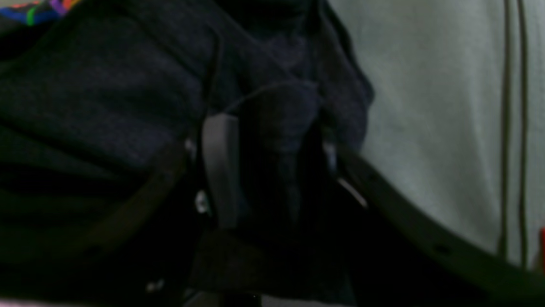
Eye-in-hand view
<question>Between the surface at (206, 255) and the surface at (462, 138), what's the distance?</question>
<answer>Looks like 137 millimetres.</answer>
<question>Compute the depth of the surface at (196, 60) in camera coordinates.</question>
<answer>Roughly 133 millimetres from the viewpoint.</answer>
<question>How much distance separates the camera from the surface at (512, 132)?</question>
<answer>It's about 131 millimetres away.</answer>
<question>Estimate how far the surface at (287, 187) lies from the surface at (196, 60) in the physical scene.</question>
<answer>About 78 millimetres, straight-line.</answer>
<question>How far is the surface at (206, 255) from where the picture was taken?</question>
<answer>Roughly 118 millimetres.</answer>
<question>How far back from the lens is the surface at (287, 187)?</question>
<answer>It's about 115 millimetres away.</answer>
